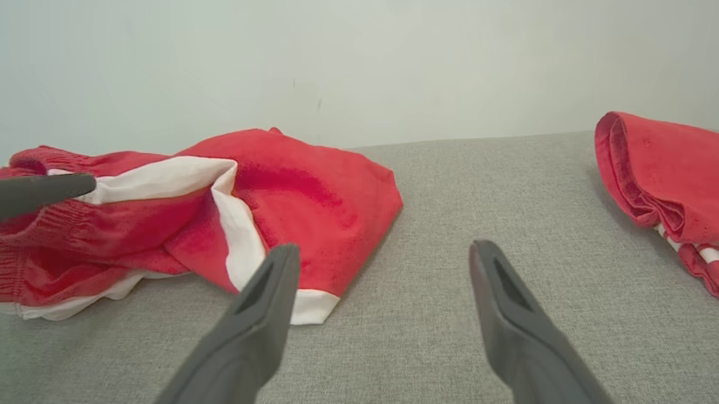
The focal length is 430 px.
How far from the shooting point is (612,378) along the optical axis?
0.188m

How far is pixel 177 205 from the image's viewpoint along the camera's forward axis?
26.8 cm

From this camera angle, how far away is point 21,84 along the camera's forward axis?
2.418 ft

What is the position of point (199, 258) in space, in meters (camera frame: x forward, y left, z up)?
(0.268, 0.096, -0.034)

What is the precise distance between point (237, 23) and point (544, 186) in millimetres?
503

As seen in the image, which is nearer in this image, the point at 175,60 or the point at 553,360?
the point at 553,360

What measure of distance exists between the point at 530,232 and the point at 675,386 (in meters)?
0.121

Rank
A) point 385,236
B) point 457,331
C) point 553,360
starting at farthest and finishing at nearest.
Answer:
point 385,236 → point 457,331 → point 553,360

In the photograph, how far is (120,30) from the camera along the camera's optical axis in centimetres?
66.4

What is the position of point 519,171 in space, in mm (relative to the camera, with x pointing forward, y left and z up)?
(362, -139, 27)

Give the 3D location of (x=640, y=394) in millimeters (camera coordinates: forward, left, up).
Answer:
(181, -127, -88)

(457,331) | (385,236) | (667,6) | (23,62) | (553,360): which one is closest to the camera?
(553,360)

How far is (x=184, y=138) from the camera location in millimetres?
734

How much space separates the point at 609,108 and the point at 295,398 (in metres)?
0.606

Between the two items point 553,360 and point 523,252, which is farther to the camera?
point 523,252

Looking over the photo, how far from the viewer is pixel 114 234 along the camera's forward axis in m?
0.256

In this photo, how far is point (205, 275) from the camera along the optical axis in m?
0.264

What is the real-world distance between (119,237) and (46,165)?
0.062 meters

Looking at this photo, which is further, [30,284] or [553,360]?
[30,284]

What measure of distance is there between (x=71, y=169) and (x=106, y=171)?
18 millimetres

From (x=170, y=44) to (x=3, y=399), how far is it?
0.556 m

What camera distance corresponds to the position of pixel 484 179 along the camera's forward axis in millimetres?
352

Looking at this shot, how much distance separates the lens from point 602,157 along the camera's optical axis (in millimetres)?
306
